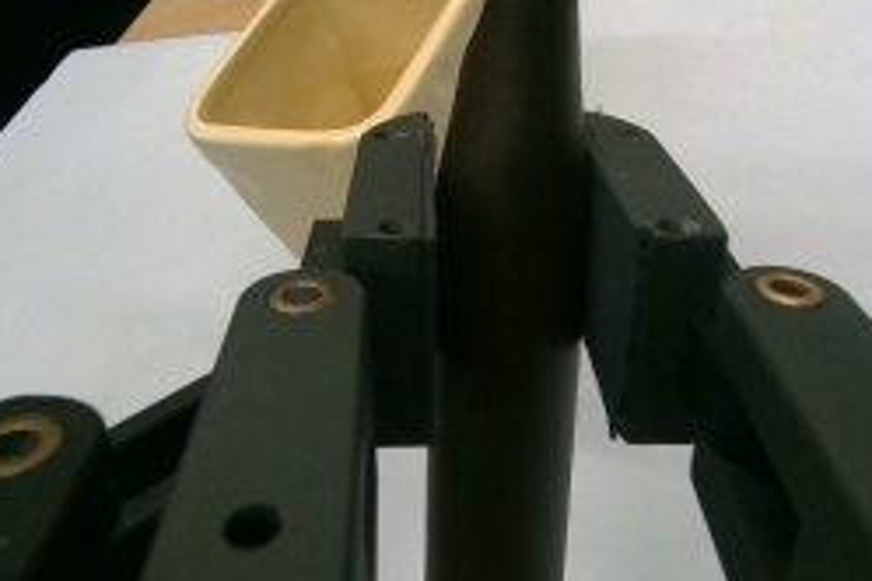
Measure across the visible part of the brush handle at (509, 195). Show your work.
Physical size ≈ 1.8 cm
Endpoints: (438, 193), (585, 198)
Apparent size = √((585 - 438)² + (198 - 193)²) = 147 px
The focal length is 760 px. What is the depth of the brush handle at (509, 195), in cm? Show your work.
Depth = focal length × physical size / apparent size = 760 × 1.8 / 147 = 9.3 cm
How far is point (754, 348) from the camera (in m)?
0.07
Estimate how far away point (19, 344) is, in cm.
37.8
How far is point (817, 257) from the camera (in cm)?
24.3
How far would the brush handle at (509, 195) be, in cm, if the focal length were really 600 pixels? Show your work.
Depth = focal length × physical size / apparent size = 600 × 1.8 / 147 = 7.3 cm
